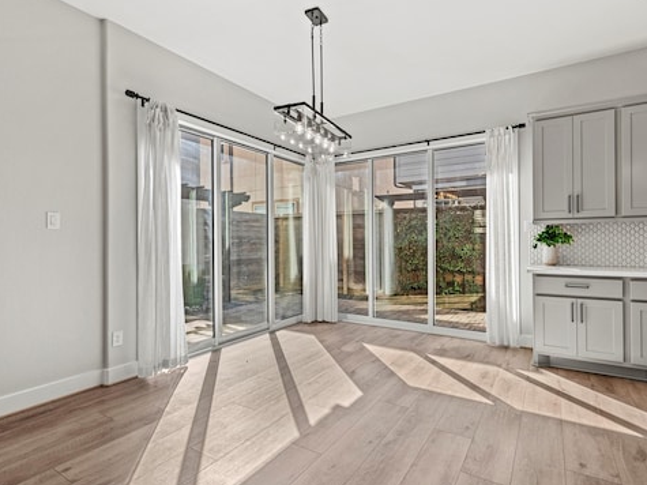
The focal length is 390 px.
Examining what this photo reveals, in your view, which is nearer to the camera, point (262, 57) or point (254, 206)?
point (262, 57)

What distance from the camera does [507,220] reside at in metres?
4.21

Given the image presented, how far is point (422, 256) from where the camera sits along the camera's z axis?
501 centimetres

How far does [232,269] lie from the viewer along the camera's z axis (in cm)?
445

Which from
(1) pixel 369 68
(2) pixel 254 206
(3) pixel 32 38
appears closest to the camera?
(3) pixel 32 38

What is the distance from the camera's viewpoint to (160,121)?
3395 mm

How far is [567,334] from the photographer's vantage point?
3.49 metres

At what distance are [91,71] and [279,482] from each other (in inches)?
128

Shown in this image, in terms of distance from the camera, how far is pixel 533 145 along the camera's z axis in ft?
12.7

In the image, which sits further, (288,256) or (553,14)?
(288,256)

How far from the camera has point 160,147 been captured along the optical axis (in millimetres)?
3398

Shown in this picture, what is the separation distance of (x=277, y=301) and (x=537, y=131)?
140 inches

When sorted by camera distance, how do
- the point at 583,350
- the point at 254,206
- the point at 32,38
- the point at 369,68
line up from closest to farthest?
the point at 32,38
the point at 583,350
the point at 369,68
the point at 254,206

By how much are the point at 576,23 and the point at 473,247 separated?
2349 millimetres

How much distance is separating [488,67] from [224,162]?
117 inches

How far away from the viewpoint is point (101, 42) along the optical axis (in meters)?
3.16

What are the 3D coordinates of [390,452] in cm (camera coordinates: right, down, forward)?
(37, 116, 212)

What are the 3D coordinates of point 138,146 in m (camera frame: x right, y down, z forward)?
(-1.60, -0.83, 3.35)

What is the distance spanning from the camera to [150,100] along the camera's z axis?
342 centimetres

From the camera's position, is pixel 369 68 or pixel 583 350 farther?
pixel 369 68

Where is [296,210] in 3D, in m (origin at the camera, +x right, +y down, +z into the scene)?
(-0.39, -0.45, 5.51)

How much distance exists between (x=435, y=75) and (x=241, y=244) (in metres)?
2.86

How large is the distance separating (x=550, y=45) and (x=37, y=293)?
4739 millimetres
